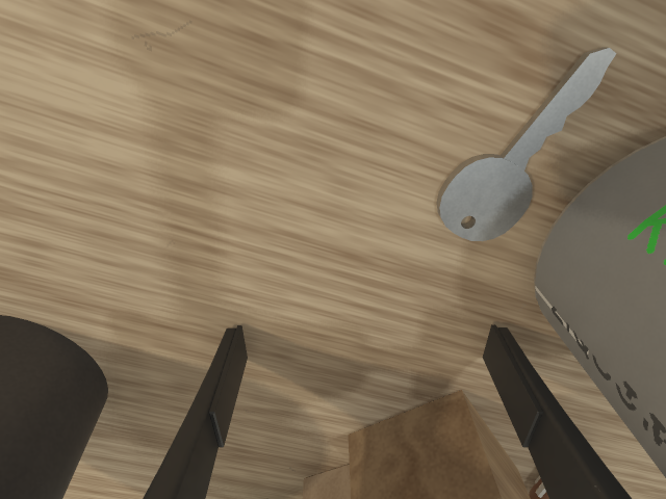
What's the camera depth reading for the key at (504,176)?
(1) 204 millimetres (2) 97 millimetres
2
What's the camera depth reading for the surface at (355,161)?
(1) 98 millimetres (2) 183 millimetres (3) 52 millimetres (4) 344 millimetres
1
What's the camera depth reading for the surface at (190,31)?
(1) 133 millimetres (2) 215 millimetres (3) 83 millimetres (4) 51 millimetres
3
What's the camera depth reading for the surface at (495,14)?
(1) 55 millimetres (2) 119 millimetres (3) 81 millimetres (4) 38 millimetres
3
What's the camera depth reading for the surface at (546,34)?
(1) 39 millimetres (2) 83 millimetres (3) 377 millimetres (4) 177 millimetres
2
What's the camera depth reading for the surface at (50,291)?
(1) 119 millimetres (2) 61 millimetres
1
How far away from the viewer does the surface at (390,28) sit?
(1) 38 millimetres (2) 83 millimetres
2
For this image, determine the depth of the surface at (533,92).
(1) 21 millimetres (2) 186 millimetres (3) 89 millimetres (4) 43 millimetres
3
